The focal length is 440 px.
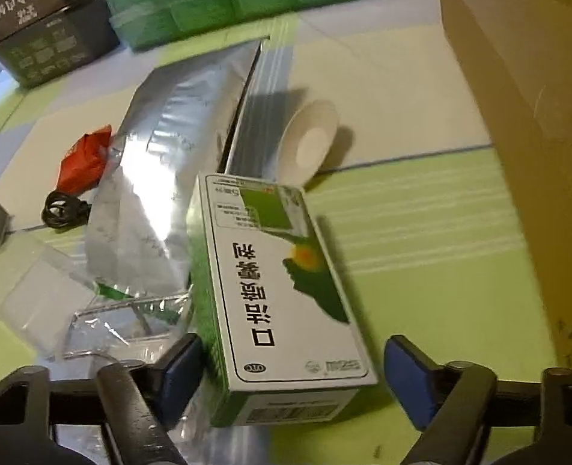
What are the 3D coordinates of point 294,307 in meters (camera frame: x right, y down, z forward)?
(0.003, 0.028, 0.167)

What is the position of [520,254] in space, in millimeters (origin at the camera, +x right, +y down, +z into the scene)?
(114, 11, 198)

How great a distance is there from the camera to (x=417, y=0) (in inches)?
15.60

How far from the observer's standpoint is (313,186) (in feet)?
0.864

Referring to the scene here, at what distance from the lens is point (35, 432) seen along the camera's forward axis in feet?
0.200

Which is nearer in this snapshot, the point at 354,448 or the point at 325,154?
the point at 354,448

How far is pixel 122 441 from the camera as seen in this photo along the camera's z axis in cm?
6.5

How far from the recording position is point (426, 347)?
0.183 metres

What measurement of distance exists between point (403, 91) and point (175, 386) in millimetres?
264

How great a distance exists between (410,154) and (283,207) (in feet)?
0.320

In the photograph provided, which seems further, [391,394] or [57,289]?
[57,289]

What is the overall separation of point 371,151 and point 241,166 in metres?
0.083

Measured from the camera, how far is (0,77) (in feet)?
1.940

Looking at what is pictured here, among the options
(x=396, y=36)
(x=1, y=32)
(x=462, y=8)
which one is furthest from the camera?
(x=1, y=32)

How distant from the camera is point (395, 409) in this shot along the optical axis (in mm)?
168

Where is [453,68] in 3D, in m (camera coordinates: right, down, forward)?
(0.126, -0.123, 0.307)

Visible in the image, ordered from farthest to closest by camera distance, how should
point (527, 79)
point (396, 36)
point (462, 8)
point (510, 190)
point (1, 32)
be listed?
point (1, 32) → point (396, 36) → point (462, 8) → point (510, 190) → point (527, 79)

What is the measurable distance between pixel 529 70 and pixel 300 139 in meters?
0.165

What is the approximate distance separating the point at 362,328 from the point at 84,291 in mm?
168

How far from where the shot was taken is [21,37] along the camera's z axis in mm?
434

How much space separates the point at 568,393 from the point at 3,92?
0.706 m

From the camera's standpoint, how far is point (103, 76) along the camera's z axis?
0.457m

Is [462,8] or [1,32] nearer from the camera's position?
[462,8]
